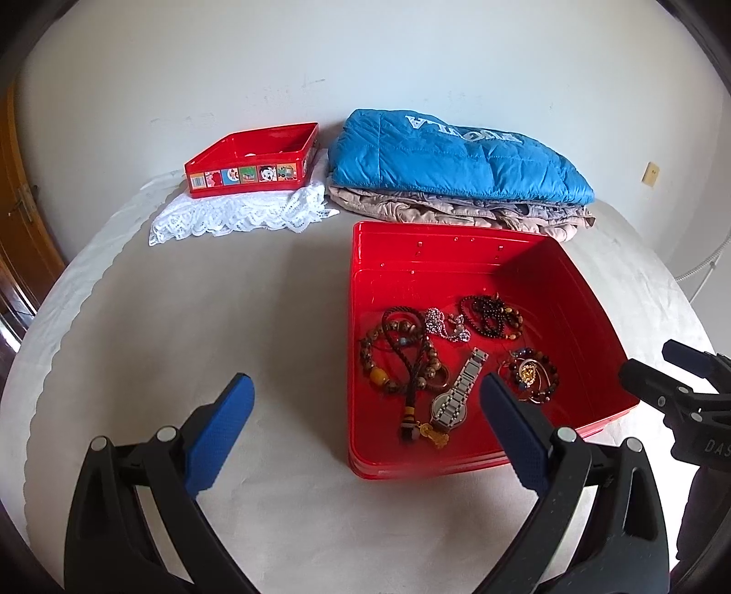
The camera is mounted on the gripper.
- Work out which of the metal watch at (457, 392) and the big red tray at (457, 246) is closer to the camera.
A) the big red tray B) the metal watch
- B
- Between the spot at (413, 431) and the spot at (188, 288), how much farther out is the latter?
A) 20 cm B) 6 cm C) 11 cm D) 3 cm
- C
- Between the tassel at (402, 361) and the spot at (575, 172), which is nearer the lens?
A) the spot at (575, 172) B) the tassel at (402, 361)
- B
- So how far away from us is the smaller red tin at (251, 160) in this picture?
A) 70 cm B) 40 cm
- B
- Estimate how far from the lens the gold pendant at (529, 373) is.
A) 23 cm B) 47 cm C) 95 cm
- A
- How far into the scene is the blue quilted jacket at (457, 160), counting from the camera?
A) 77 cm B) 158 cm C) 37 cm
- C
- What distance is the spot at (366, 306) from the camera at?
A) 29 cm B) 47 cm C) 74 cm D) 117 cm
- A
